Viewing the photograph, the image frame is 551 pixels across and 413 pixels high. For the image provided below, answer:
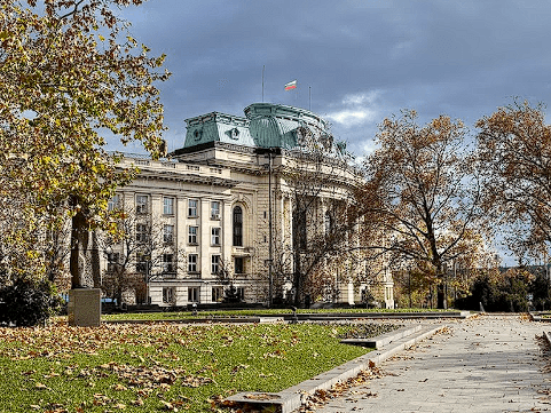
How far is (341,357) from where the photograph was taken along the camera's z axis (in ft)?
48.1

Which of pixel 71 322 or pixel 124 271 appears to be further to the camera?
pixel 124 271

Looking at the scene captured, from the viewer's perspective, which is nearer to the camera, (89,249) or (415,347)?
(415,347)

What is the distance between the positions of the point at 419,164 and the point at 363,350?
99.0 feet

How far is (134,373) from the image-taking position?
35.4 ft

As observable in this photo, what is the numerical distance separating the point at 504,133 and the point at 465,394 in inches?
1308

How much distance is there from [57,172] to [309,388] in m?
6.62

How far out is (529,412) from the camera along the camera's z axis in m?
9.75

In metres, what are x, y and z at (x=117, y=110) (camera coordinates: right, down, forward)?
(-3.09, -1.88, 14.74)

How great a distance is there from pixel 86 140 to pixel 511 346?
12.0m

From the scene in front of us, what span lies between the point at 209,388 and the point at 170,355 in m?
3.39

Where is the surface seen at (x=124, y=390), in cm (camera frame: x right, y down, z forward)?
(-194, 236, 967)

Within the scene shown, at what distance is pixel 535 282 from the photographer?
6397 cm

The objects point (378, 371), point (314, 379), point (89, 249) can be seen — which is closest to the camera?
point (314, 379)

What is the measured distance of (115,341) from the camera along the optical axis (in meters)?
16.3

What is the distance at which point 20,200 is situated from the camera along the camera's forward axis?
645 inches

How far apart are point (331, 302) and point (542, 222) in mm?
18434

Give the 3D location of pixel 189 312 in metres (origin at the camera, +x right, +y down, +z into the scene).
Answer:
(-4.77, 5.91, 41.96)

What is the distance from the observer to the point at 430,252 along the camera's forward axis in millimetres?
47395

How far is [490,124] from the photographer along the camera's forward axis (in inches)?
1679

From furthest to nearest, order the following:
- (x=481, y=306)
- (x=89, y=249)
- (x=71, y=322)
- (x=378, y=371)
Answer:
(x=481, y=306), (x=89, y=249), (x=71, y=322), (x=378, y=371)

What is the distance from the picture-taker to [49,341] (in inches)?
624

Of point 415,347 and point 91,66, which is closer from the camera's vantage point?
point 91,66
